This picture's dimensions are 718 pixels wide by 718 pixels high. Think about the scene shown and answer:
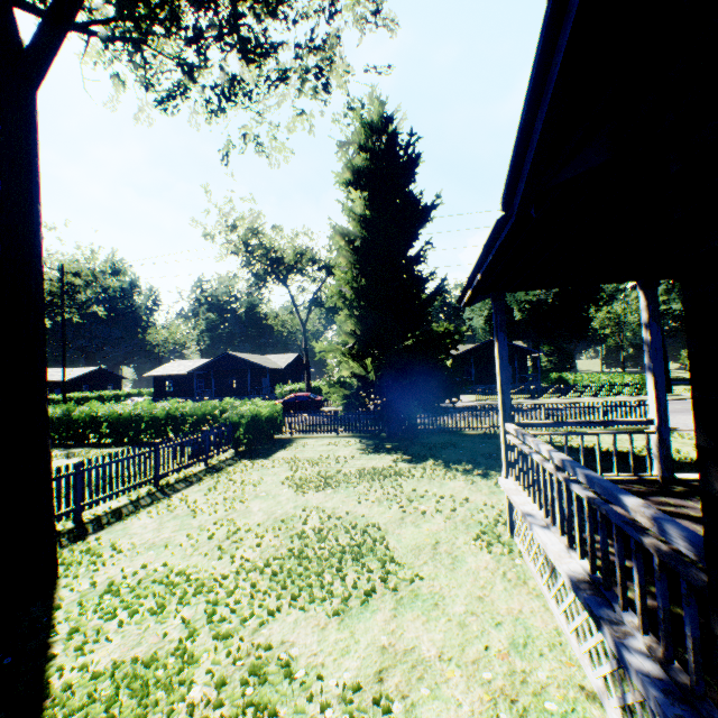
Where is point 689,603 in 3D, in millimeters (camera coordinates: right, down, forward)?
(1920, 1418, 2086)

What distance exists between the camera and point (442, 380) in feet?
49.3

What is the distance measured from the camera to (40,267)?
6070 millimetres

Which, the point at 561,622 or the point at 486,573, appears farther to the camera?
the point at 486,573

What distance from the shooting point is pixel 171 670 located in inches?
152

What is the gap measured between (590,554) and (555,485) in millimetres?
873

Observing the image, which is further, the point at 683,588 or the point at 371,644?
the point at 371,644

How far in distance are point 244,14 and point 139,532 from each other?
10.1m

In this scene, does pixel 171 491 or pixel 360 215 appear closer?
pixel 171 491

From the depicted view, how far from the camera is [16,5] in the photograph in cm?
700

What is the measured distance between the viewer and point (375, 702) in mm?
3350

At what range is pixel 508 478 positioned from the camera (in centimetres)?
645

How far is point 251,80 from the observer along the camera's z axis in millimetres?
13039

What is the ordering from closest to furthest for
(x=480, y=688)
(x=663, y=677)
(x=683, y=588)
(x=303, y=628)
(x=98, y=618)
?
1. (x=683, y=588)
2. (x=663, y=677)
3. (x=480, y=688)
4. (x=303, y=628)
5. (x=98, y=618)

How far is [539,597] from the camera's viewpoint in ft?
15.7

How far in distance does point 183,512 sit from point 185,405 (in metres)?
11.2

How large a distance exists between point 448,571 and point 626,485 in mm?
3403

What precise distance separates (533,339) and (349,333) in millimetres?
49294

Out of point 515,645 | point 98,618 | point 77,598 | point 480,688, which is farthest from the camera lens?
point 77,598

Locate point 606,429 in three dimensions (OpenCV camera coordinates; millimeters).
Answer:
(11294, 3201, 16391)

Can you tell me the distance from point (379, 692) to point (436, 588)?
1.92 metres

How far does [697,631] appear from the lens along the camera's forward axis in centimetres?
208

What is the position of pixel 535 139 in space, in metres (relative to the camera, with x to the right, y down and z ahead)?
(1.20, -1.49, 2.44)
